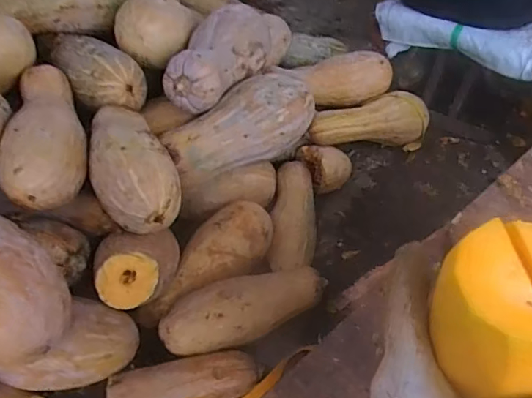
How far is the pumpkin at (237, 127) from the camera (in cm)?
90.4
